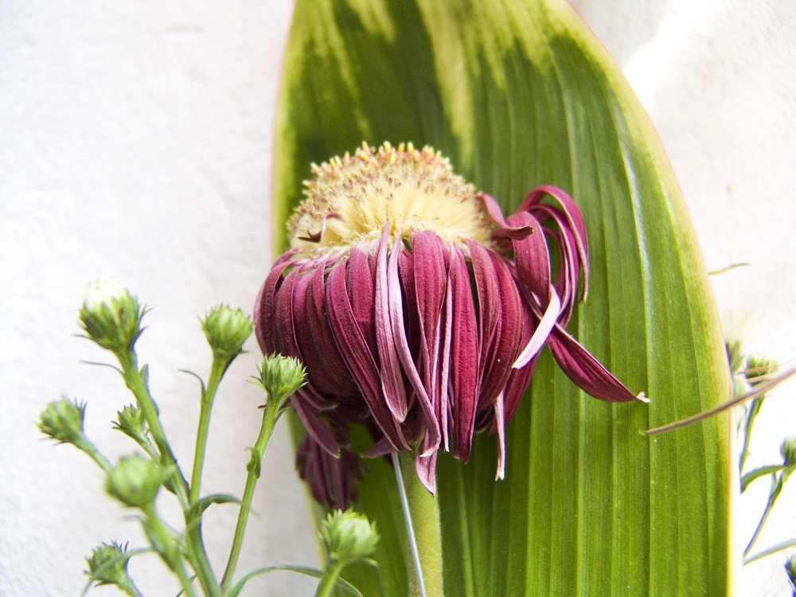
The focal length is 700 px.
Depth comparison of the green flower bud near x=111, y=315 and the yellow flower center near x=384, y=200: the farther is the yellow flower center.
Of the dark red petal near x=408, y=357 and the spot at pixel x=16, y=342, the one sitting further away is the spot at pixel x=16, y=342.
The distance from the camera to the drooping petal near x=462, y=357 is 4.6in.
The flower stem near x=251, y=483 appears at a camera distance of 4.1in.
